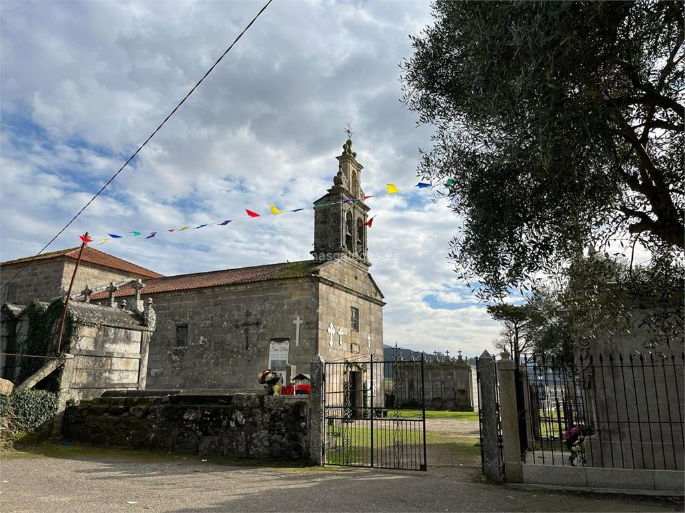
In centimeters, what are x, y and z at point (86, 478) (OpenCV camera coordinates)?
(-420, 365, 784)

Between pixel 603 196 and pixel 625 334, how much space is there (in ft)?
9.66

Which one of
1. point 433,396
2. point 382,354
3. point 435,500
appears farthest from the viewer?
point 433,396

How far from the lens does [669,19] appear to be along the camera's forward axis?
17.5ft

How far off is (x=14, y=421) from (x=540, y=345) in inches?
773

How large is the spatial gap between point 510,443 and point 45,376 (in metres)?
10.6

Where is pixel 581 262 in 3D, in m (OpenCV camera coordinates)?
(3.55, 0.09, 7.09)

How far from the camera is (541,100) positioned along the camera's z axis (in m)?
5.23

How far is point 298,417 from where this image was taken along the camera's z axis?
10008 mm

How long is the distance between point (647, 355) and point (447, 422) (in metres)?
13.1

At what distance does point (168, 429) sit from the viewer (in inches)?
431

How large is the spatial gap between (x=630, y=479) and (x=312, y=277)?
13.3m

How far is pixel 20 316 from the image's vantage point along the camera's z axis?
12906mm

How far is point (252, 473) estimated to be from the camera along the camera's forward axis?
8742 mm

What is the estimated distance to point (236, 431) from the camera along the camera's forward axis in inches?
408

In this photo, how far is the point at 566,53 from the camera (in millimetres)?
5062

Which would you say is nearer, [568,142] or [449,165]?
[568,142]

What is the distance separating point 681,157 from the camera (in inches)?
258

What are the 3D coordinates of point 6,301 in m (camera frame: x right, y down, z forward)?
(-19.06, 2.56, 27.08)

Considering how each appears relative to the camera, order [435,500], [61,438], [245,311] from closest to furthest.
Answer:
[435,500], [61,438], [245,311]

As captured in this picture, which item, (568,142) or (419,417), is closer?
(568,142)

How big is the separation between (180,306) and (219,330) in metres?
2.55

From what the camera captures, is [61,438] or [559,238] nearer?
[559,238]
